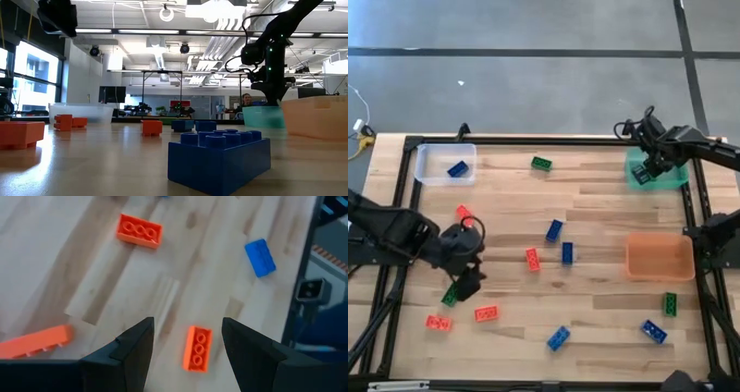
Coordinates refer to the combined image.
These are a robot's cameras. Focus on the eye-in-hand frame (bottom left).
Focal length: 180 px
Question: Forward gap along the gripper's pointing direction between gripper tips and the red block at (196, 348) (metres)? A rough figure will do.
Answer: approximately 0.13 m

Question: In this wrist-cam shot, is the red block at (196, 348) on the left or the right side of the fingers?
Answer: right

